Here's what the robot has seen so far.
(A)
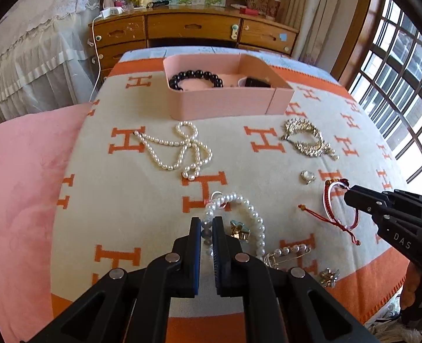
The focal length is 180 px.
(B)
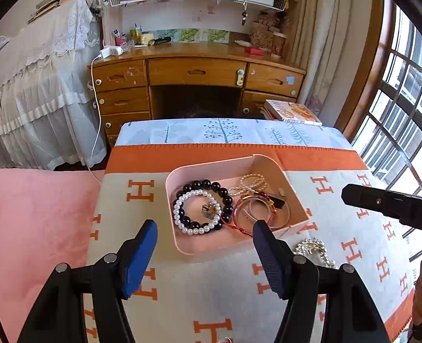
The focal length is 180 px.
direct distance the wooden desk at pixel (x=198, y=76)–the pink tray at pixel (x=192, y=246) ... 826 mm
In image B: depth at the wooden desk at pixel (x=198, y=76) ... 813 mm
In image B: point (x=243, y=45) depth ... 1040 mm
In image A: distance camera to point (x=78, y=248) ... 126 mm
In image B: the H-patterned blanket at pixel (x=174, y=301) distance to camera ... 174 mm
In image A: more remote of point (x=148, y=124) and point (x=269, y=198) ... point (x=148, y=124)
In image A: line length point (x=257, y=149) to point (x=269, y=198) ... 64 mm
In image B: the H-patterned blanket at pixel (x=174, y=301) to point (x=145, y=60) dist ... 930 mm
